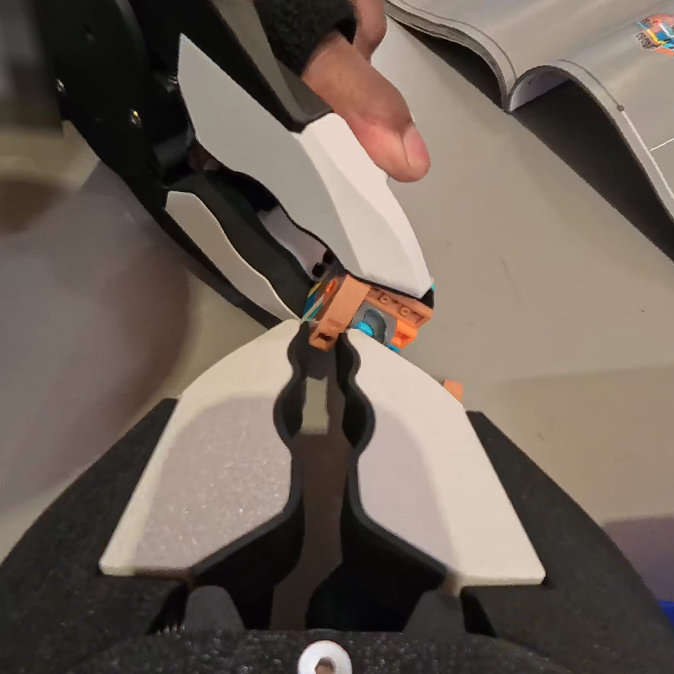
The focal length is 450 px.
Nearer to camera: point (437, 207), or point (455, 350)? Return JSON.
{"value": "point (455, 350)"}

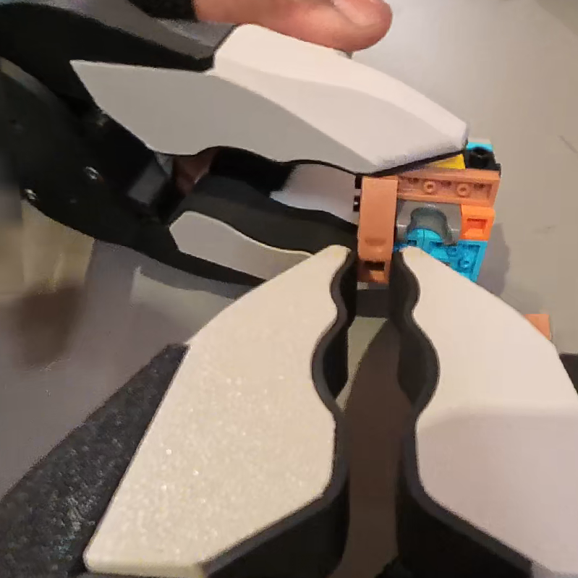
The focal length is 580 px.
Nearer to camera: point (532, 275), or point (106, 265)? Return JSON.
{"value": "point (532, 275)"}

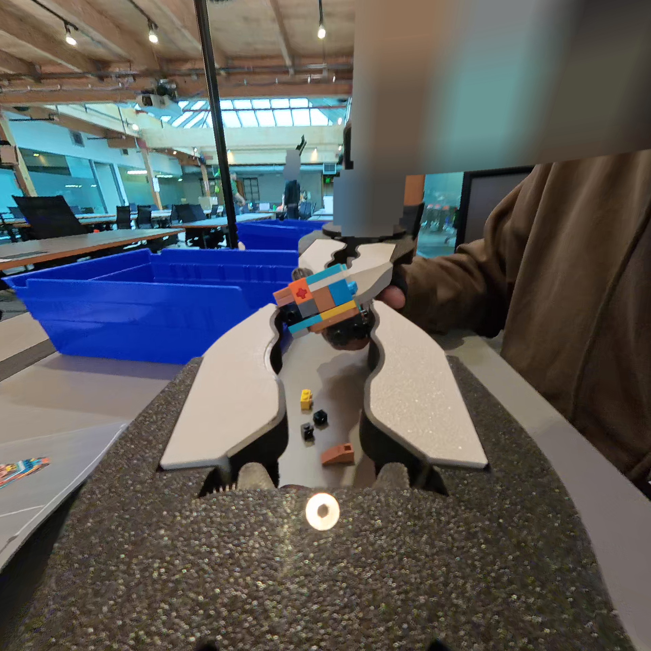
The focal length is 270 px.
Nearer to camera: point (26, 93), or point (13, 25)? Return JSON.
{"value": "point (13, 25)"}

